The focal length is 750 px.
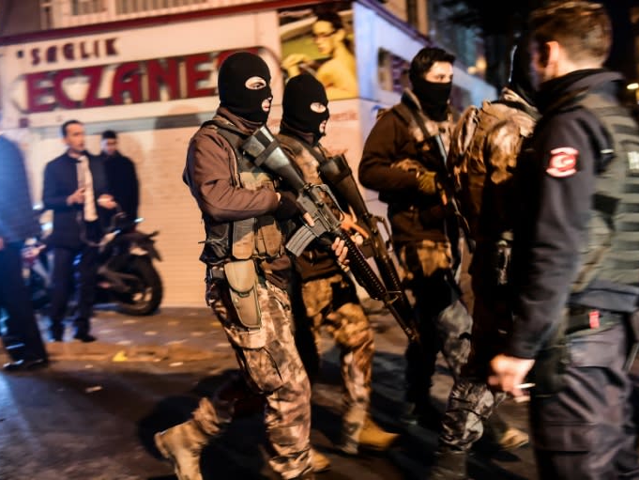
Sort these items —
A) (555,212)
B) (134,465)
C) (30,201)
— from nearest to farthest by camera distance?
(555,212)
(134,465)
(30,201)

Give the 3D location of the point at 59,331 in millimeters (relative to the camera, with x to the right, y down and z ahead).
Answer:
(-2429, 850, 7011)

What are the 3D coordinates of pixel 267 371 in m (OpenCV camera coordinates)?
(-0.23, 0.58, 3.29)

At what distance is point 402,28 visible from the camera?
10.4 metres

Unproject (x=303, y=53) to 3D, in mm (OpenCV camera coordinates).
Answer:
(-178, -2079, 8359)

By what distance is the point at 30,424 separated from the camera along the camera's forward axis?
4.86 m

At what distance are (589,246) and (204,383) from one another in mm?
3868

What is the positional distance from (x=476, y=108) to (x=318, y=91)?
1047mm

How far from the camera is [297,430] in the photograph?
3.33 meters

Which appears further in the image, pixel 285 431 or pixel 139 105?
pixel 139 105

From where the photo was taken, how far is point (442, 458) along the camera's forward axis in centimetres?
337

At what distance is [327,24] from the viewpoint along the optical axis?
8203mm

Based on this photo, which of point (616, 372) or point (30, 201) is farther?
point (30, 201)

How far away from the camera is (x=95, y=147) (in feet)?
30.0

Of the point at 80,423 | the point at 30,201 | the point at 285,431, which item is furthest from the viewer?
the point at 30,201

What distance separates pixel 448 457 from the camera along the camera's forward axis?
11.0 feet

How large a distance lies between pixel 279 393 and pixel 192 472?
65 cm

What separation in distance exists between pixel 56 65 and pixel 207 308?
3.53 meters

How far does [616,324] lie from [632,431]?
404 millimetres

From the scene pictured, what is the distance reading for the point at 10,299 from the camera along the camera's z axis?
6140mm

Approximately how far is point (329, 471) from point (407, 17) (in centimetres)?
942

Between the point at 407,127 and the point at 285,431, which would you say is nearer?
the point at 285,431

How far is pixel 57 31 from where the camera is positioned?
9.10 meters
